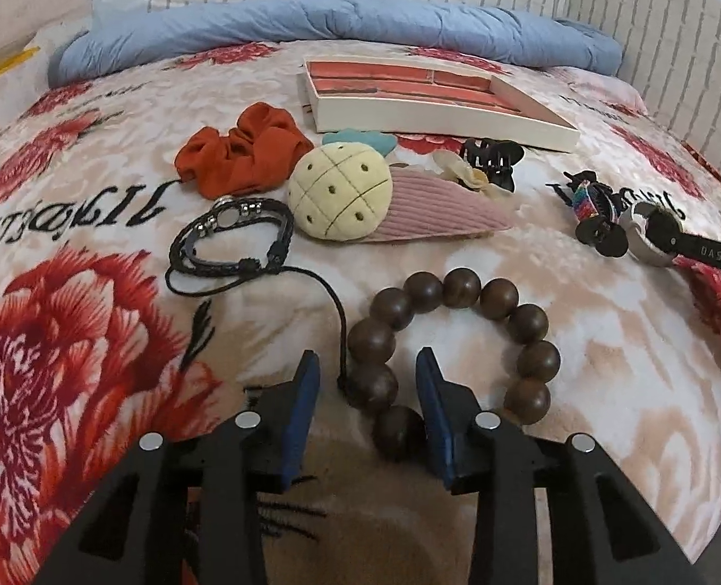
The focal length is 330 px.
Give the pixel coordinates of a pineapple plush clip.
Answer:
(340, 193)

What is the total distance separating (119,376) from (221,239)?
0.10m

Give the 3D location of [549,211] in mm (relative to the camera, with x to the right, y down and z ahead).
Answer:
(149, -63, 223)

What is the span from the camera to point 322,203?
0.512 feet

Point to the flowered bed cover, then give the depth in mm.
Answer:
[604, 365], 122 mm

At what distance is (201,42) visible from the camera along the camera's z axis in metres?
0.61

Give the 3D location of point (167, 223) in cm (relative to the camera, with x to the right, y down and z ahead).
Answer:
(-12.2, -4.3, 17.9)

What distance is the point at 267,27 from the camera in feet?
2.07

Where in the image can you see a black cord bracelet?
(233, 237)

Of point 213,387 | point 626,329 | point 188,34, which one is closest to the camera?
point 213,387

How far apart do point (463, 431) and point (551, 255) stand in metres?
0.15

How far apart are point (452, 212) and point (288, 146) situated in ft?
0.37

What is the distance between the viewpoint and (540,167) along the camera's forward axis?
0.29m

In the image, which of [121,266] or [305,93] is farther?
[305,93]

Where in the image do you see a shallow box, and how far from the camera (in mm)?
[440,124], 283 mm

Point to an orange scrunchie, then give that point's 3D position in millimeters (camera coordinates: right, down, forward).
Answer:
[243,151], at (-83, -99, 208)

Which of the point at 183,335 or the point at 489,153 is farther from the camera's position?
the point at 489,153

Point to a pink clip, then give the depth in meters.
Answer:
[446,209], 0.172 meters

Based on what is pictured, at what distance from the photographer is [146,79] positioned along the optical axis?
46.0 centimetres

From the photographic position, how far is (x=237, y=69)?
446 mm

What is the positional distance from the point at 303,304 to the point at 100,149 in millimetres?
324

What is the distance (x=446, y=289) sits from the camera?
5.76 inches

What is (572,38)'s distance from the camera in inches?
25.95
